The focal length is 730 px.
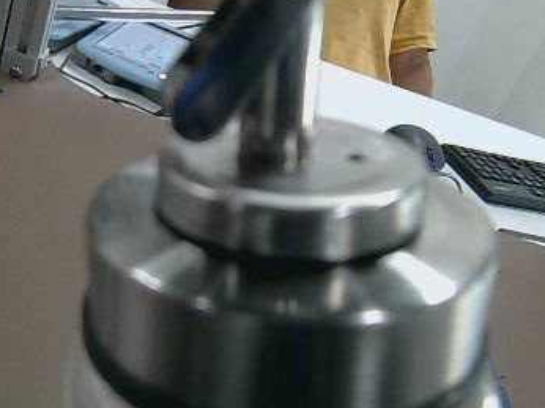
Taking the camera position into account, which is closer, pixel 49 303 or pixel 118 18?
pixel 49 303

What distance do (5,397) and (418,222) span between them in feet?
0.66

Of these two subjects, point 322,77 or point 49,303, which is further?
point 322,77

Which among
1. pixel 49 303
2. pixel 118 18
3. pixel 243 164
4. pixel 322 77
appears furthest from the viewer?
pixel 322 77

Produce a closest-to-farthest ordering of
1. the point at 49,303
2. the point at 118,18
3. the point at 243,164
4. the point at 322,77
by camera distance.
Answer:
the point at 243,164
the point at 49,303
the point at 118,18
the point at 322,77

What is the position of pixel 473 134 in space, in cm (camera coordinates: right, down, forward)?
(33.3, -11.6, 126.7)

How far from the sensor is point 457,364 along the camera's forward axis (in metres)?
0.34

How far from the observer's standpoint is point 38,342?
14.28 inches

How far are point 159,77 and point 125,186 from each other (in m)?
0.62

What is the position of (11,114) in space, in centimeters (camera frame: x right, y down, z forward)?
(-20.0, -6.9, 54.3)

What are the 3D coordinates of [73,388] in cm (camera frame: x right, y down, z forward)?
(-9.5, 8.8, 34.0)

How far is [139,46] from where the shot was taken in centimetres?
97.6

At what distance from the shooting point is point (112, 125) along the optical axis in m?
0.59

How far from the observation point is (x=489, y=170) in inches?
43.89

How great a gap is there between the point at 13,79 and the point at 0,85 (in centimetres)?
1.7

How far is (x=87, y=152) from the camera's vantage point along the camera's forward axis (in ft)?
1.77

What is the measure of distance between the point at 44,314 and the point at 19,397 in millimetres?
61

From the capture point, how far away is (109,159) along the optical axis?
54.4 cm

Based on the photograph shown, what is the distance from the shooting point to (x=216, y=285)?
0.24 m

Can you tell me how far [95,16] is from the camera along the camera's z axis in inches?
37.81

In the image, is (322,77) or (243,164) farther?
(322,77)

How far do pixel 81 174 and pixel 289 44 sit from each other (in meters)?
0.32

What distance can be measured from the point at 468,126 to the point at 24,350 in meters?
1.07
